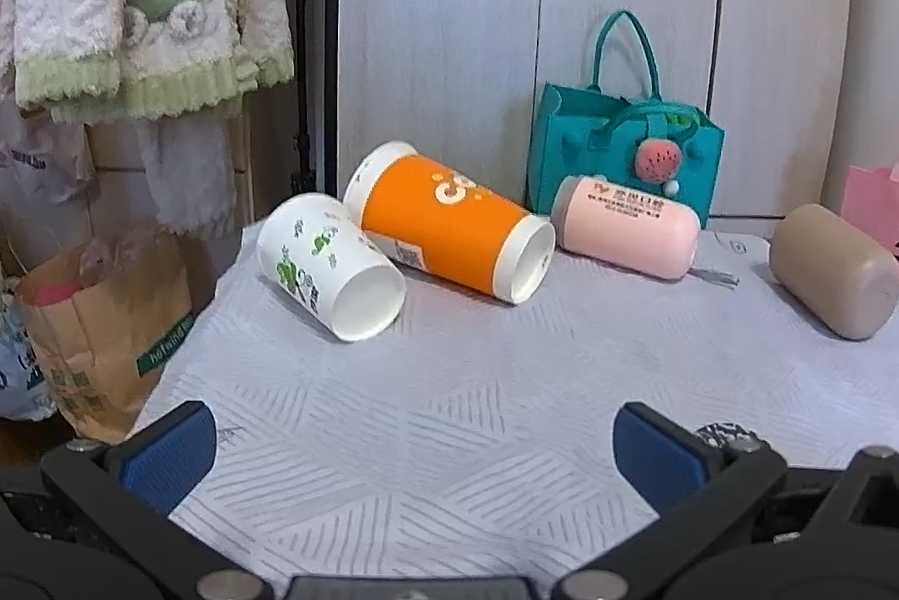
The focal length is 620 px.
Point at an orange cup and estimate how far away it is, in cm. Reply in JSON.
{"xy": [449, 227], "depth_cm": 41.5}
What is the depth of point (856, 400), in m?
0.316
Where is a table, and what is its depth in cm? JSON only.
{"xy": [483, 415], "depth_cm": 31.0}
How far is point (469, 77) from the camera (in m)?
1.037
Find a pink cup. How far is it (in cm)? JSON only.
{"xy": [624, 227], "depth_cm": 46.0}
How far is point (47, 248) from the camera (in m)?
1.242
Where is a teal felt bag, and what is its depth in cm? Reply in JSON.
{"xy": [628, 148], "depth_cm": 89.0}
